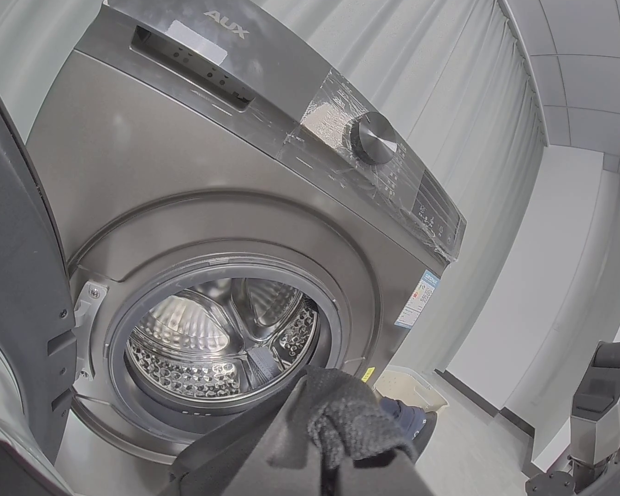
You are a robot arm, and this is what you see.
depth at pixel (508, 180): 149.5 centimetres.
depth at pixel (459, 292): 158.9 centimetres.
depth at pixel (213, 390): 40.9 centimetres.
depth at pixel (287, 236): 26.2 centimetres.
